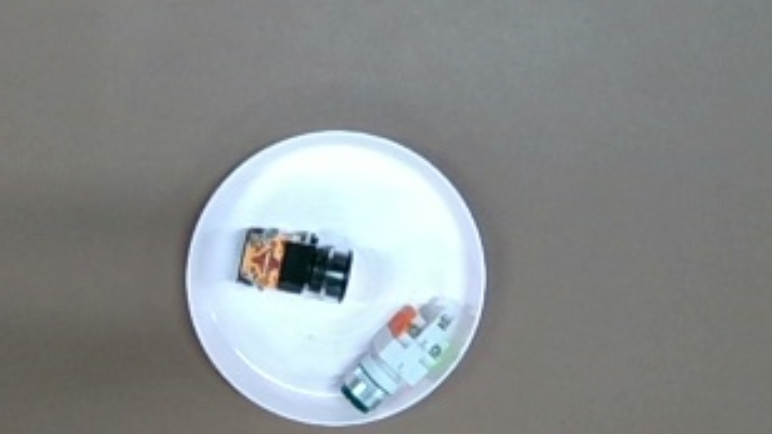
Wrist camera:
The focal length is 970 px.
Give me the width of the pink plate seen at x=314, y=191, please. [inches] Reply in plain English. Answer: The width across the pink plate seen at x=314, y=191 works out to 7.4 in.
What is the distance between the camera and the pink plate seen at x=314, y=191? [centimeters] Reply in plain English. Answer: The camera sees the pink plate seen at x=314, y=191 at a depth of 61.1 cm.
